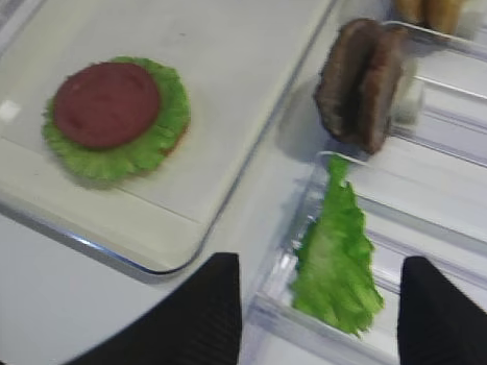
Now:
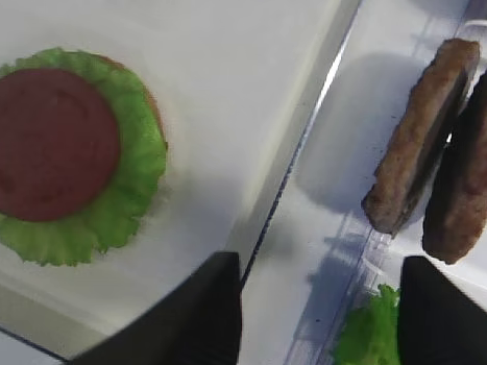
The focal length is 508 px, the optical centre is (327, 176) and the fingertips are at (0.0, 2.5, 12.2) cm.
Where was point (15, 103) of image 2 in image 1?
[95, 80]
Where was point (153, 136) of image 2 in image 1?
[182, 102]
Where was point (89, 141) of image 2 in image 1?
[141, 103]
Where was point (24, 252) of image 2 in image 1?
[79, 171]
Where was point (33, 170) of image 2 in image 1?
[99, 117]
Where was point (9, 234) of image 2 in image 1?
[72, 160]
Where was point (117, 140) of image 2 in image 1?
[158, 103]
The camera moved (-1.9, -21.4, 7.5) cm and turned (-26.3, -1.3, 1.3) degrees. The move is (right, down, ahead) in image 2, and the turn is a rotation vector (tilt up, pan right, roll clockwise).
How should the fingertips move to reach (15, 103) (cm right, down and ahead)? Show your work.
Same point in image 1: (95, 80)
Lens distortion: small
Corrected for the turn = (95, 80) rotated by (26.3, 1.3, -1.3) degrees = (53, -197)
Shift in y = -197 − 103 = -300 px
Pixels from centre = -197 − 176 = -373 px
Depth = (focal length × move down − pixels from centre × move ahead) / shift = (508 × (-21.4) − (-373) × 7.5) / (-300) = (-10871.2 − (-2797.5)) / (-300) = -8073.7 / (-300) = 26.9 cm
Right of the camera ≈ -16.3 cm
Down from the camera ≈ -3.8 cm
Offset = (right, down, depth) − fingertips = (-16.3, -3.8, 26.9) − (0.0, 2.5, 12.2) = (-16.3, -6.3, 14.7) cm
Between the fingers? no
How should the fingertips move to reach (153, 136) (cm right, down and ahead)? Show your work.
Same point in image 1: (182, 102)
Lens distortion: small
Corrected for the turn = (182, 102) rotated by (26.3, 1.3, -1.3) degrees = (162, -168)
Shift in y = -168 − 136 = -304 px
Pixels from centre = -168 − 176 = -344 px
Depth = (focal length × move down − pixels from centre × move ahead) / shift = (508 × (-21.4) − (-344) × 7.5) / (-304) = (-10871.2 − (-2580)) / (-304) = -8291.2 / (-304) = 27.3 cm
Right of the camera = (x − centre x) × depth / focal length = (153 − 327) × 27.3 / 508 = -9.4 cm
Down from the camera = (y − centre y) × depth / focal length = (136 − 176) × 27.3 / 508 = -2.1 cm
Offset = (right, down, depth) − fingertips = (-9.4, -2.1, 27.3) − (0.0, 2.5, 12.2) = (-9.4, -4.6, 15.1) cm
Between the fingers? no
